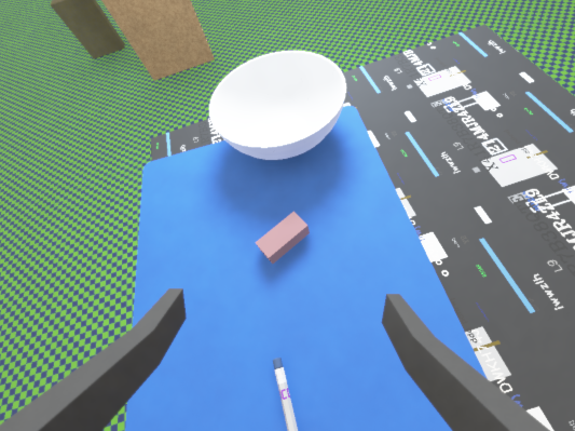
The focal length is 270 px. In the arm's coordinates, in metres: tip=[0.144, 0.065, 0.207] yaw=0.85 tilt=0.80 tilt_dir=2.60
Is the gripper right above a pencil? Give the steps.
Pencil: pixel (289, 417)
Spot straight below the gripper: (312, 335)
Gap right in the image: about -0.022 m
Gap up in the image: about -0.071 m
Image right, in the arm's axes = (cos(yaw), sin(yaw)) = (cos(0.85), sin(0.85)) = (0.660, 0.751)
Image up, in the arm's axes = (-sin(yaw), cos(yaw)) = (-0.751, 0.660)
Move = gap right * image right + gap up * image up = -0.022 * (0.660, 0.751) + (-0.071) * (-0.751, 0.660) = (0.039, -0.063) m
Goal = tip + move = (0.144, 0.065) + (0.039, -0.063) = (0.183, 0.002) m
Distance to move = sqrt(0.039^2 + (-0.063)^2) = 0.074 m
Lined up (within 0.02 m)? 0.074 >= 0.02, so no
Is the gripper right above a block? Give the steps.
Block: pixel (283, 237)
Spot straight below the gripper: (312, 335)
Gap right in the image: about -0.031 m
Gap up in the image: about 0.105 m
Image right, in the arm's axes = (cos(yaw), sin(yaw)) = (cos(0.85), sin(0.85)) = (0.660, 0.751)
Image up, in the arm's axes = (-sin(yaw), cos(yaw)) = (-0.751, 0.660)
Move = gap right * image right + gap up * image up = -0.031 * (0.660, 0.751) + 0.105 * (-0.751, 0.660) = (-0.099, 0.046) m
Goal = tip + move = (0.144, 0.065) + (-0.099, 0.046) = (0.045, 0.111) m
Distance to move = sqrt((-0.099)^2 + 0.046^2) = 0.109 m
Lined up (within 0.02 m)? 0.109 >= 0.02, so no
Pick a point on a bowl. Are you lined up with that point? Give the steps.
Bowl: pixel (278, 104)
Spot straight below the gripper: (312, 335)
Gap right in the image: about -0.048 m
Gap up in the image: about 0.345 m
Image right, in the arm's axes = (cos(yaw), sin(yaw)) = (cos(0.85), sin(0.85)) = (0.660, 0.751)
Image up, in the arm's axes = (-sin(yaw), cos(yaw)) = (-0.751, 0.660)
Move = gap right * image right + gap up * image up = -0.048 * (0.660, 0.751) + 0.345 * (-0.751, 0.660) = (-0.291, 0.192) m
Goal = tip + move = (0.144, 0.065) + (-0.291, 0.192) = (-0.147, 0.257) m
Distance to move = sqrt((-0.291)^2 + 0.192^2) = 0.349 m
Lined up (within 0.02 m)? 0.349 >= 0.02, so no
